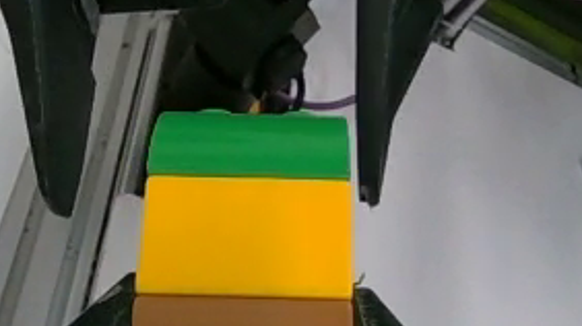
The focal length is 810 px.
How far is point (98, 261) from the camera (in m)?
0.522
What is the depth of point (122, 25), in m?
0.661
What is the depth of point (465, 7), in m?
0.849
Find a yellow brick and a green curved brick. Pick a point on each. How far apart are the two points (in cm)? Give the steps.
Yellow brick: pixel (269, 238), depth ≈ 12.2 cm
Green curved brick: pixel (223, 145), depth ≈ 13.0 cm
Offset across the image ≈ 1.6 cm
Depth offset = 13.0 - 12.2 = 0.8 cm
Total distance = √(offset across the image² + depth offset²) = √(1.6² + 0.8²) = 1.8 cm
